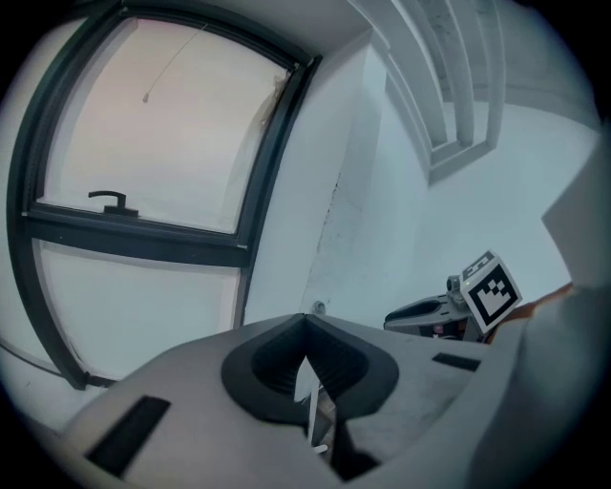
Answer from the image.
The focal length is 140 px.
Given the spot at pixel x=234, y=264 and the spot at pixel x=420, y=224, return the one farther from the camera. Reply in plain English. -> The spot at pixel x=420, y=224 is the farther one.
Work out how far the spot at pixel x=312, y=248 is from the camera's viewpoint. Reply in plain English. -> Approximately 0.266 metres.
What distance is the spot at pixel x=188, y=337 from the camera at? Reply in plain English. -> Close to 0.449 metres.
